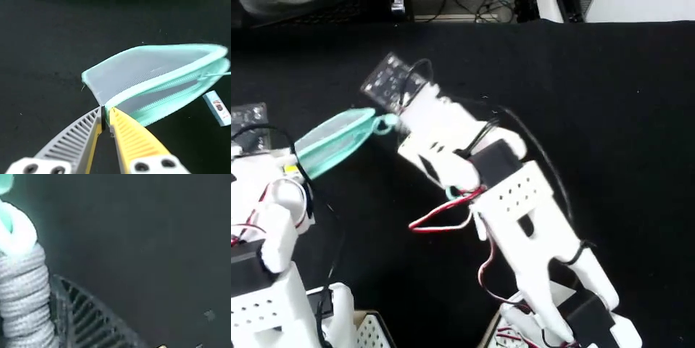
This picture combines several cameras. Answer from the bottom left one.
A string stretched from the spot at pixel (157, 220) to the spot at pixel (20, 338) would measure 24.3 cm.
The distance separating the spot at pixel (181, 242) and the spot at pixel (9, 316) is roughly 25.1 cm.
Depth-wise, the spot at pixel (157, 220) exceeds the spot at pixel (1, 225) by 22.2 cm.
